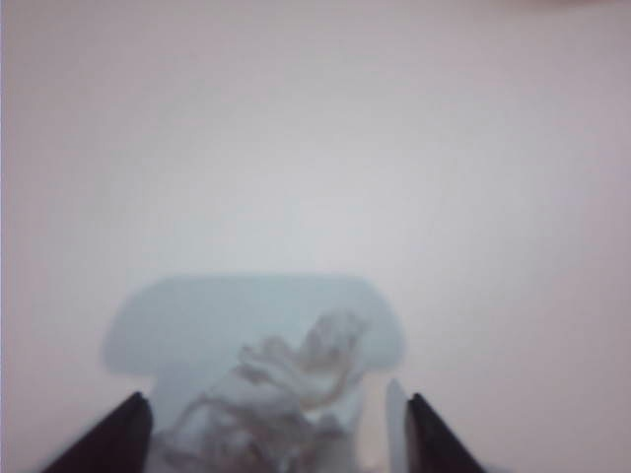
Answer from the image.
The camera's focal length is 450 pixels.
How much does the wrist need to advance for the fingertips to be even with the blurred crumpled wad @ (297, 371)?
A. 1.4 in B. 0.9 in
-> B
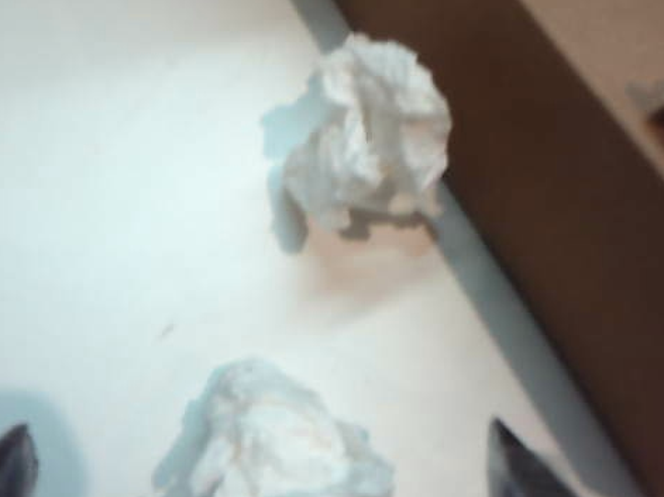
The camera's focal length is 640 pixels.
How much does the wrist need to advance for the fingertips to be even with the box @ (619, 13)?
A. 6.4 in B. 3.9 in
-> A
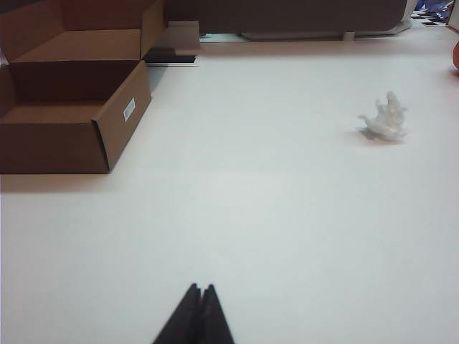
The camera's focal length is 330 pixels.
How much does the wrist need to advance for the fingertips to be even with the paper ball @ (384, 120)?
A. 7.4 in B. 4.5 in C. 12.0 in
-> C
